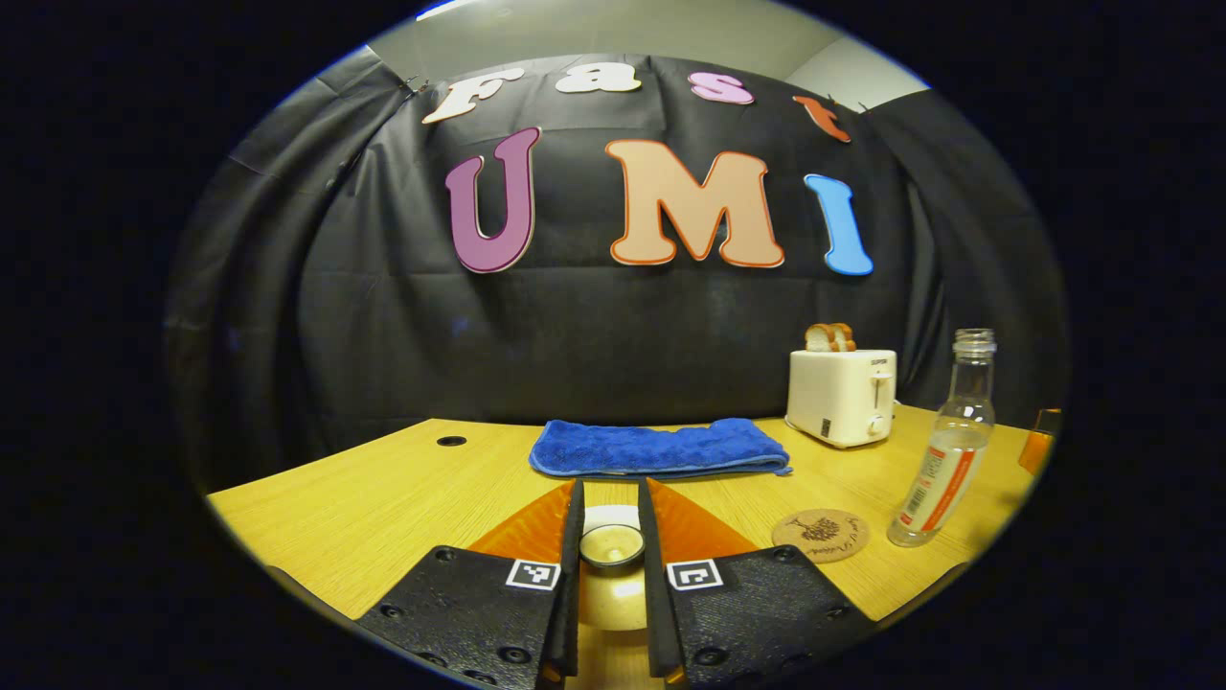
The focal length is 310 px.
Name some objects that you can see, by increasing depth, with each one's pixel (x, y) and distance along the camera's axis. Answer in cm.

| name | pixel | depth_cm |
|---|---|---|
| orange object | [535, 532] | 9.3 |
| orange object | [687, 531] | 9.5 |
| round cork coaster | [823, 535] | 17.7 |
| white toaster | [840, 399] | 36.6 |
| blue towel | [563, 448] | 37.3 |
| colourful letter | [654, 179] | 50.3 |
| colourful letter | [846, 255] | 52.4 |
| colourful letter | [477, 251] | 53.7 |

